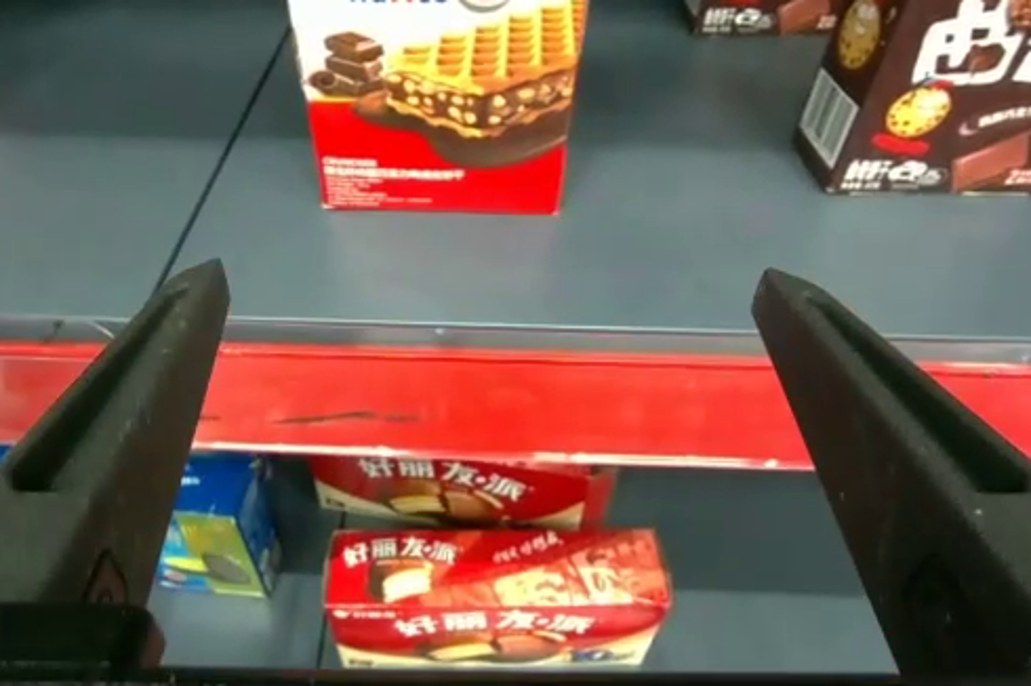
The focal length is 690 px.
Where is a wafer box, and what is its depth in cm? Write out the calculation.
Position in the image: (438, 11)
Endpoints: (299, 71), (575, 71)
Apparent span = 575 - 299 = 276 px
True span ≈ 10.1 cm
Depth = focal length × true span / apparent span = 690 × 10.1 / 276 = 25.2 cm
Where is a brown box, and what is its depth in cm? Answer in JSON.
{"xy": [971, 68], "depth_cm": 25.4}
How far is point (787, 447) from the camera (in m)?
0.24
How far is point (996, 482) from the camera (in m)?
0.08
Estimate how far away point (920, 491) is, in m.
0.08
